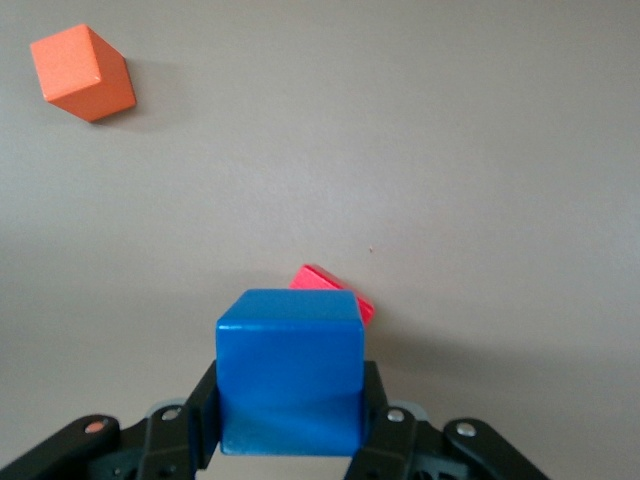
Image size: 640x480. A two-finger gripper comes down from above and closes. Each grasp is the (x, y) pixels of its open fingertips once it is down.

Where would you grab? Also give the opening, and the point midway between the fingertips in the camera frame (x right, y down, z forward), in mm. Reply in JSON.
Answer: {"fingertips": [[73, 123], [107, 37]], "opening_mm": 79, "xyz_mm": [-196, -137, 325]}

